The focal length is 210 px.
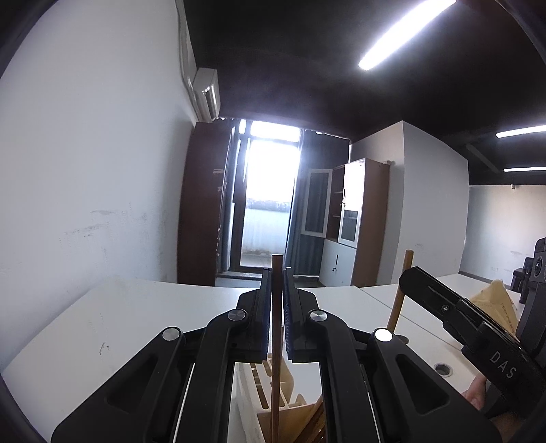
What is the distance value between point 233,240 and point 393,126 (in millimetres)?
2864

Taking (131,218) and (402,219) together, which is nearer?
(131,218)

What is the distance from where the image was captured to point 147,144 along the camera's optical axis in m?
1.053

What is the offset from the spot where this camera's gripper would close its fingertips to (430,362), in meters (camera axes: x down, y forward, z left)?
(0.334, 0.222, -0.411)

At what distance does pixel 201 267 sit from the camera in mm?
2155

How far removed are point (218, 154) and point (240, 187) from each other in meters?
1.178

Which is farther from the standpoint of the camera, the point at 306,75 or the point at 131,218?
the point at 306,75

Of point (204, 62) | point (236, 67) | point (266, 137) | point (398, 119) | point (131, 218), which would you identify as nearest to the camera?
point (131, 218)

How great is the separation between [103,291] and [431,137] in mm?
3425

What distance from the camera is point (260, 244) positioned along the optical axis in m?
3.424

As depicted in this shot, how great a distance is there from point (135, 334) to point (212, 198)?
181.3 centimetres

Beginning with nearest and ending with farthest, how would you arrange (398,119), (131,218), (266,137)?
1. (131,218)
2. (398,119)
3. (266,137)

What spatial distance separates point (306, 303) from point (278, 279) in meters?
0.026

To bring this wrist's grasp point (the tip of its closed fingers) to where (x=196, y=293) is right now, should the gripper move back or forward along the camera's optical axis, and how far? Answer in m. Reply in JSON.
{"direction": "forward", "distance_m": 0.592}

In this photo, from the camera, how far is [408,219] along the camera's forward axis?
2.076 meters

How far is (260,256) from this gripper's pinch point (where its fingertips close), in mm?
3357

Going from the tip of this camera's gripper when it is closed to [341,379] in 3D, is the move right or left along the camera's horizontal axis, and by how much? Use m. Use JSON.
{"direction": "right", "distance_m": 0.019}

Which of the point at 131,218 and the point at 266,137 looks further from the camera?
the point at 266,137

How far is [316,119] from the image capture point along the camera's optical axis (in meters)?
2.917

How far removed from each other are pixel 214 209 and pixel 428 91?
2.913 m

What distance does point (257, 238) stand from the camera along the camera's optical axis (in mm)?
3405

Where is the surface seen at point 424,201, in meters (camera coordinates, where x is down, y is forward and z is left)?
(-0.291, 2.098, -1.799)

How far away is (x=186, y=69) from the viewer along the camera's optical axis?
1.215m

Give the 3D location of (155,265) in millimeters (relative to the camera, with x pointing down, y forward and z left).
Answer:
(321, 1447, 965)

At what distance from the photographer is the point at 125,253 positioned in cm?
93.8

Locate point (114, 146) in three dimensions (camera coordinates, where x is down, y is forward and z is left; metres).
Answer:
(-0.361, 0.696, 0.745)

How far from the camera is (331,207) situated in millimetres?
2979
